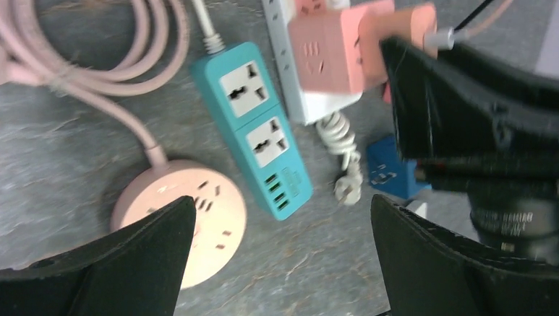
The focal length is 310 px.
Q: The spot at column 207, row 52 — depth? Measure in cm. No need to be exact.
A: Approximately 24cm
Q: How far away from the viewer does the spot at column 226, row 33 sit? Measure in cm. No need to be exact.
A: Approximately 26cm
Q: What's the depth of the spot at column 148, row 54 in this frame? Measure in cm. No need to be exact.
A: Approximately 21cm
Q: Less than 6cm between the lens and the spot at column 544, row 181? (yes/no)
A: No
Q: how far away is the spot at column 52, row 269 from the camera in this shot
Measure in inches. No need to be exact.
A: Approximately 3in
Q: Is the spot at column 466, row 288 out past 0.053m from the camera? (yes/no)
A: Yes
